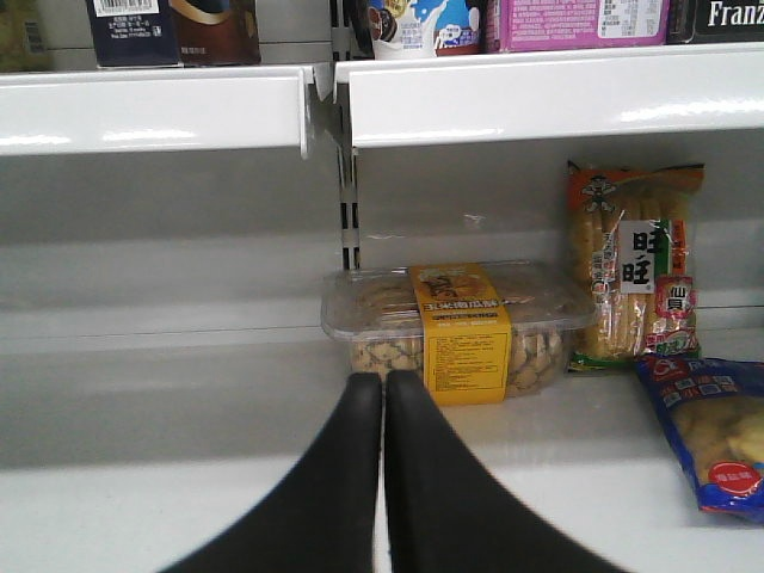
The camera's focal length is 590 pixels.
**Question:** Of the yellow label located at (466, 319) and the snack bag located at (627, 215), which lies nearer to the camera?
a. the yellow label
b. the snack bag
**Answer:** a.

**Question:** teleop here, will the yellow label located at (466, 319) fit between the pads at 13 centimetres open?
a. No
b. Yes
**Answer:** b.

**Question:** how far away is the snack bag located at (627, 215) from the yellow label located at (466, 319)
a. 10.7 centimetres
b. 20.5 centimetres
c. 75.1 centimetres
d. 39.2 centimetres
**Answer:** b.

